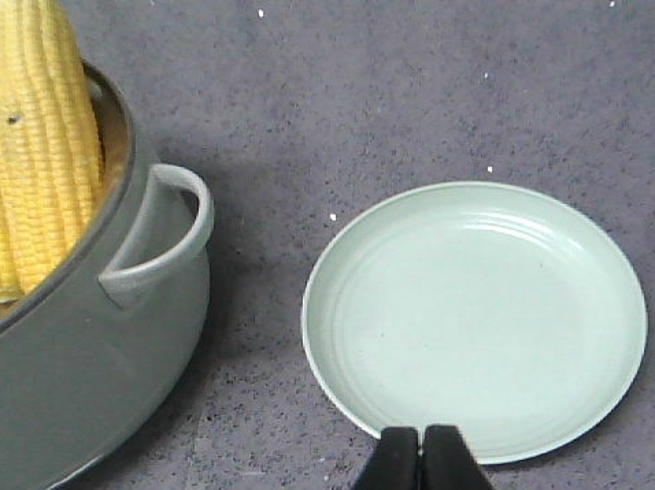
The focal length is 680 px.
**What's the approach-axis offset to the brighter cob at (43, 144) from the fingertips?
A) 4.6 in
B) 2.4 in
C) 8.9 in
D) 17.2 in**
C)

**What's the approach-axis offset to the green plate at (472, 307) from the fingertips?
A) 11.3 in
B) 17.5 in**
A)

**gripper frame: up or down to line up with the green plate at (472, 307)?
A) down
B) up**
A)

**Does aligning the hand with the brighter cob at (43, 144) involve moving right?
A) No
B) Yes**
A)

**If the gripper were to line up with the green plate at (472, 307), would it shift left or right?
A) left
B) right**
B)

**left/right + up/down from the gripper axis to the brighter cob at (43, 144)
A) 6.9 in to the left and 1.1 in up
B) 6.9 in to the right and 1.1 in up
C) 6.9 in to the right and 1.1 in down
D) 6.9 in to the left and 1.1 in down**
A)

